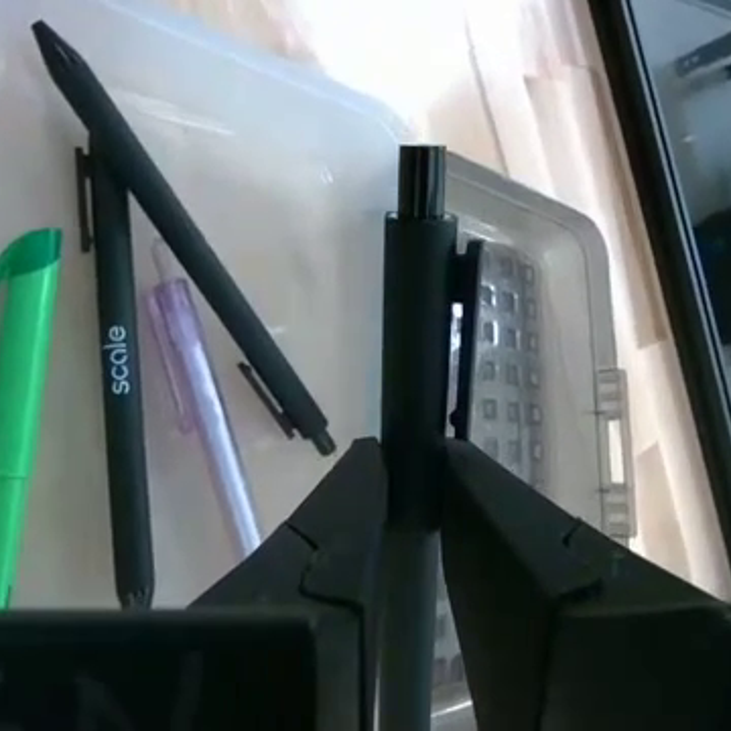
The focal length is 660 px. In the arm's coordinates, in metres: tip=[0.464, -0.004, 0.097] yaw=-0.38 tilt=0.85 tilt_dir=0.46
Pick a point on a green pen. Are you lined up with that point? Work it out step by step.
Green pen: at (7, 407)
Spot straight below the gripper: (174, 493)
Error right in the image ~ -0.049 m
Error up in the image ~ 0.018 m
Image right, in the arm's axes = (cos(yaw), sin(yaw)) = (cos(-0.38), sin(-0.38)) = (0.929, -0.371)
Image up, in the arm's axes = (-sin(yaw), cos(yaw)) = (0.371, 0.929)
Move = error right * image right + error up * image up = -0.049 * (0.929, -0.371) + 0.018 * (0.371, 0.929) = (-0.039, 0.035) m
New position = tip + move = (0.464, -0.004) + (-0.039, 0.035) = (0.425, 0.031) m
Distance to move = sqrt((-0.039)**2 + 0.035**2) = 0.052 m
Lined up (within 0.02 m)? 0.052 >= 0.02, so no
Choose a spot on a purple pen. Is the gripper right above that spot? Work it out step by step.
Purple pen: at (204, 396)
Spot straight below the gripper: (174, 493)
Error right in the image ~ 0.005 m
Error up in the image ~ 0.028 m
Image right, in the arm's axes = (cos(yaw), sin(yaw)) = (cos(-0.38), sin(-0.38)) = (0.929, -0.371)
Image up, in the arm's axes = (-sin(yaw), cos(yaw)) = (0.371, 0.929)
Move = error right * image right + error up * image up = 0.005 * (0.929, -0.371) + 0.028 * (0.371, 0.929) = (0.015, 0.024) m
New position = tip + move = (0.464, -0.004) + (0.015, 0.024) = (0.479, 0.020) m
Distance to move = sqrt(0.015**2 + 0.024**2) = 0.028 m
Lined up (within 0.02 m)? 0.028 >= 0.02, so no
